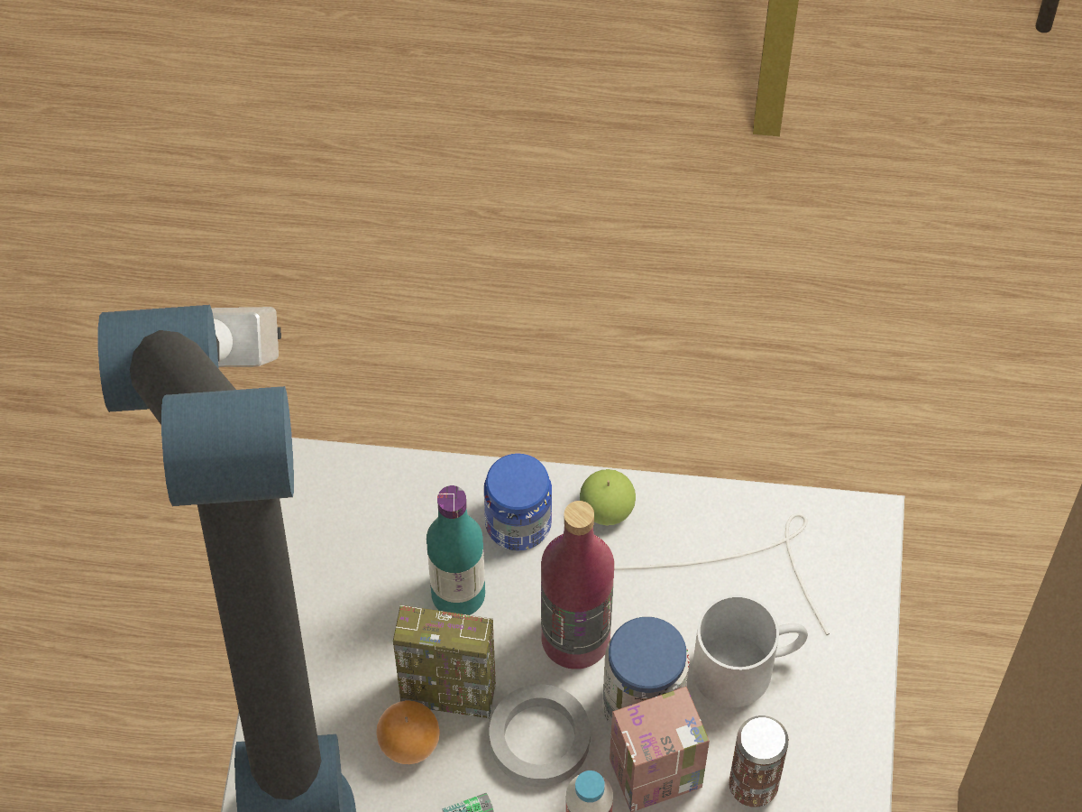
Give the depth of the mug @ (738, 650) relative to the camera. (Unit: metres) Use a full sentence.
The distance from the camera to the mug @ (738, 650) is 2.78 meters.
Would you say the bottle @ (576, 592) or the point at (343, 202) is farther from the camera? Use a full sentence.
Of the bottle @ (576, 592) and the point at (343, 202), the camera is farther from the point at (343, 202).
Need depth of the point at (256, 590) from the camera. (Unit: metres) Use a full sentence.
Relative to the camera, the point at (256, 590) sits at a depth of 2.26 meters.
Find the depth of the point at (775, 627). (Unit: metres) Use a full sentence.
Relative to the camera, the point at (775, 627) sits at a depth of 2.68 meters.
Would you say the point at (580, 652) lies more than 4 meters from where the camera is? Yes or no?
no
